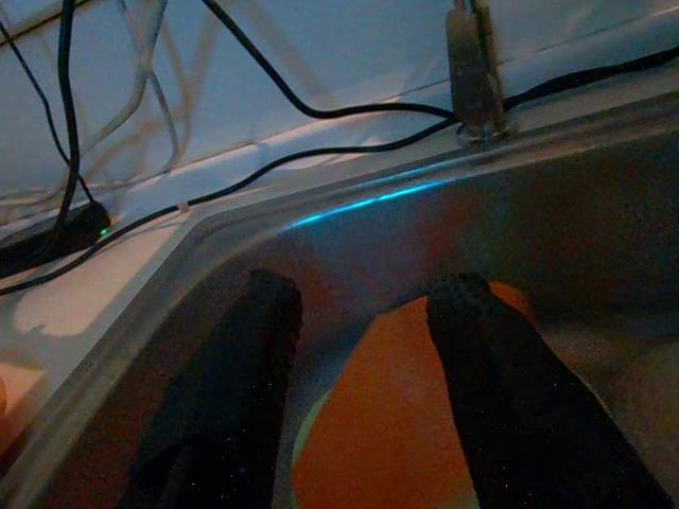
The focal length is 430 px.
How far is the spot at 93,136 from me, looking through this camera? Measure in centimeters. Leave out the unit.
42.9

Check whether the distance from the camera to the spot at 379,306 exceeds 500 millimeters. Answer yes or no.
no

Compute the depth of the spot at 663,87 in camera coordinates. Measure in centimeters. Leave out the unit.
29.6

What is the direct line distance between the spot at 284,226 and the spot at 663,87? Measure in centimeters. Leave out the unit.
29.2

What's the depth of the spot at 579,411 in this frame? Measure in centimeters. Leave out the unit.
5.9

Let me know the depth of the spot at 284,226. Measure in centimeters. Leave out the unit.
34.5

